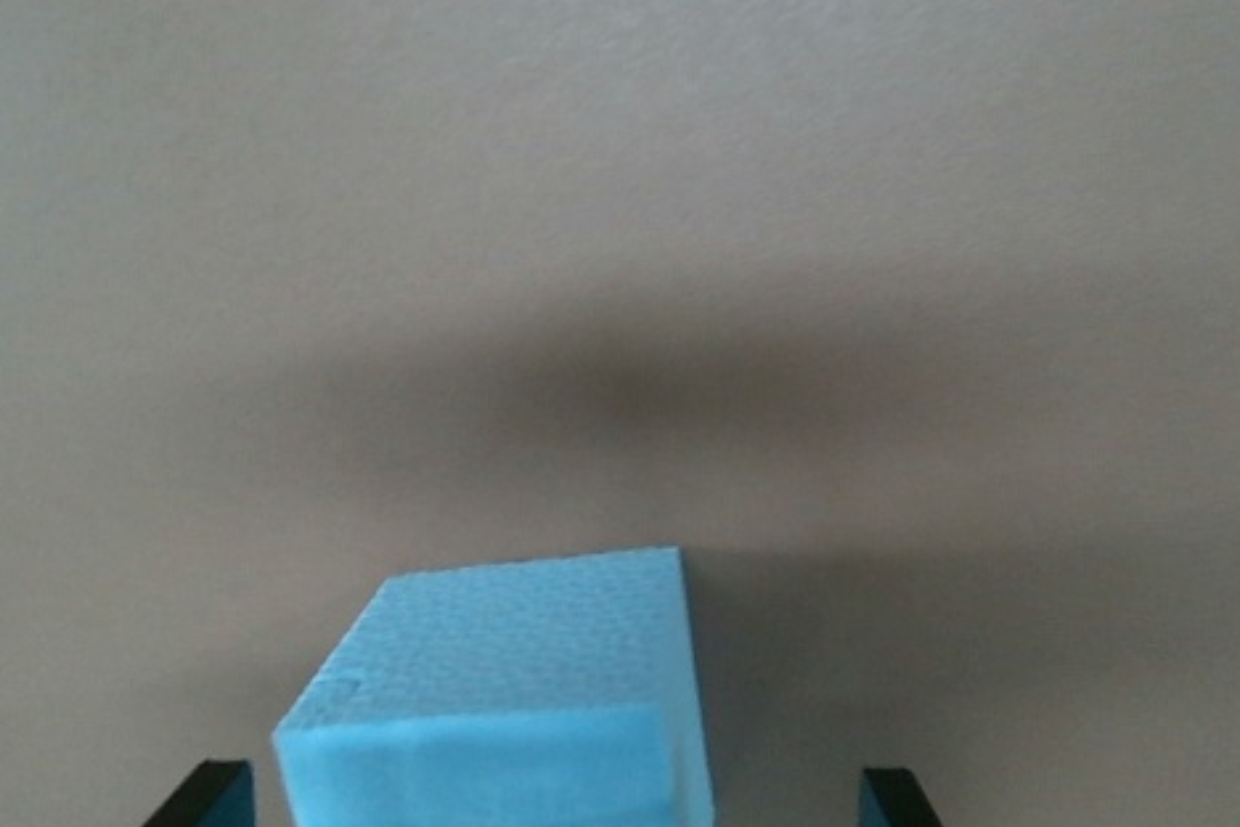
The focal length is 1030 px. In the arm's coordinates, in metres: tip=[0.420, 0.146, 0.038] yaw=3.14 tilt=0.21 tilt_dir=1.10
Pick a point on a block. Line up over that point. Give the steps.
Block: at (515, 799)
Where the gripper would land: (561, 786)
Gap right in the picture ≈ -0.001 m
Gap up in the picture ≈ 0.016 m
Picture right, in the arm's axes = (cos(yaw), sin(yaw)) = (cos(3.14), sin(3.14)) = (-1.000, 0.002)
Picture up, in the arm's axes = (-sin(yaw), cos(yaw)) = (-0.002, -1.000)
Move = gap right × picture right + gap up × picture up = -0.001 × (-1.000, 0.002) + 0.016 × (-0.002, -1.000) = (0.001, -0.016) m
Goal = tip + move = (0.420, 0.146) + (0.001, -0.016) = (0.421, 0.130) m
Length of the move = √(0.001² + (-0.016)²) = 0.016 m
Lined up to begin with (within 0.02 m)? 0.016 < 0.02, so yes
